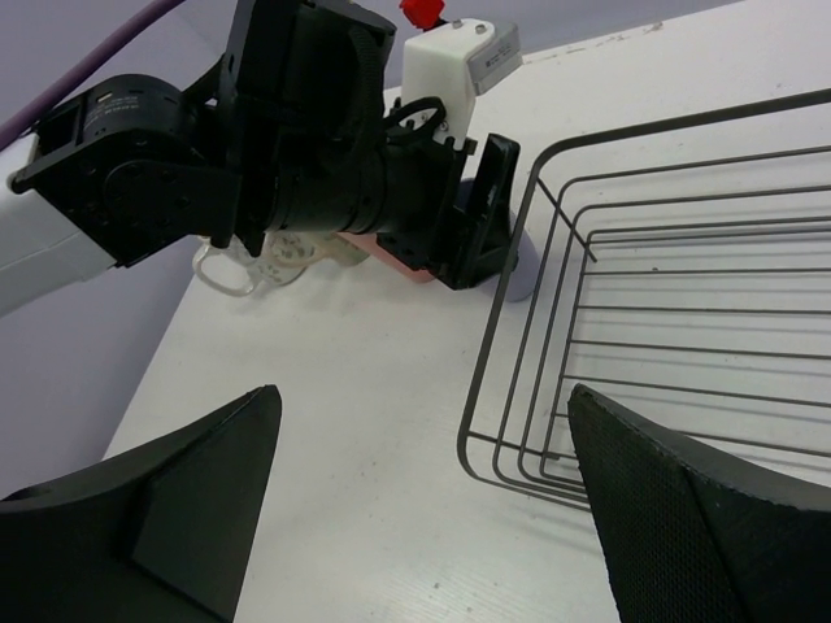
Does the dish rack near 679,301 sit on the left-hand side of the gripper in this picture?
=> nope
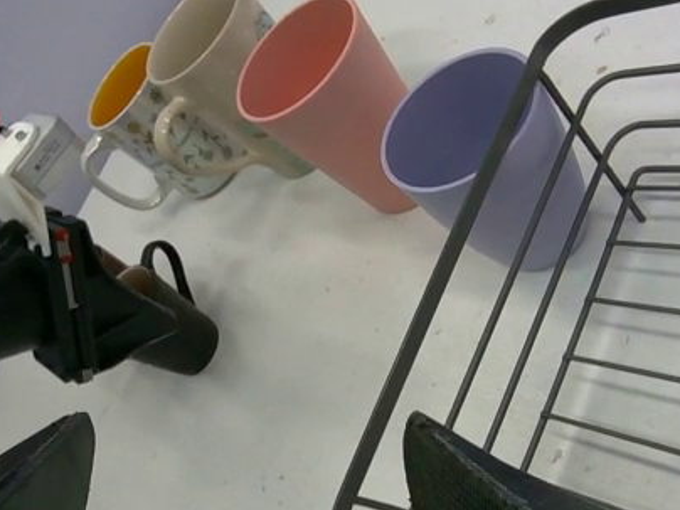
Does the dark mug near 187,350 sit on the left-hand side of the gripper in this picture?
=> yep
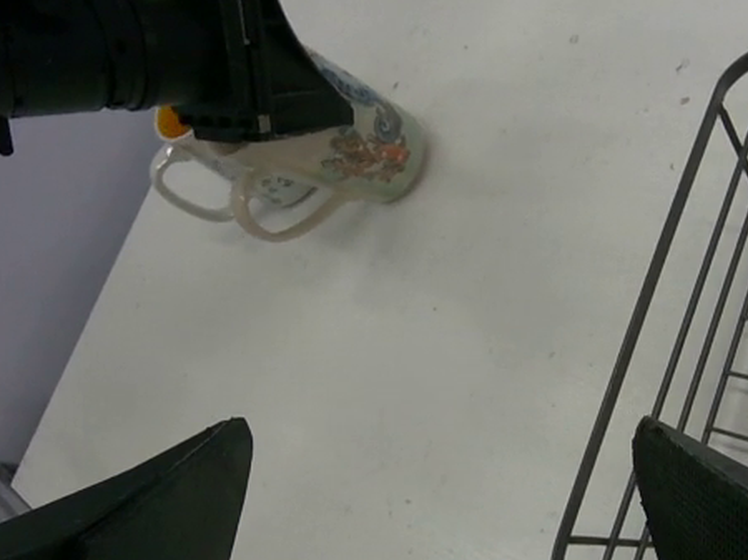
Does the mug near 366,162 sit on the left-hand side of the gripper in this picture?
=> yep
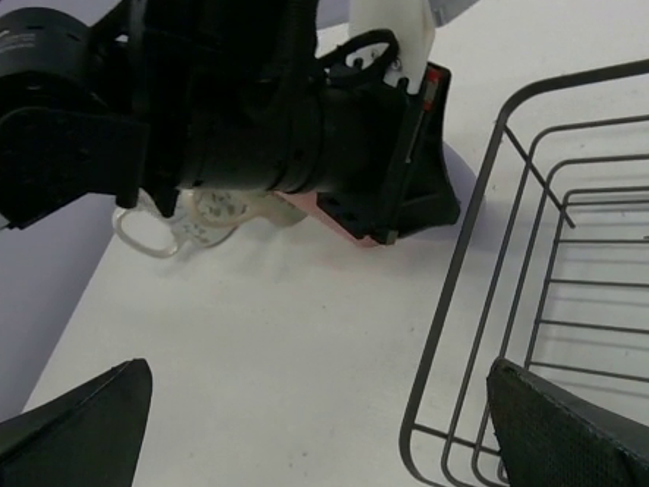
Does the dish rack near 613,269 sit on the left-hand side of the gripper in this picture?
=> nope
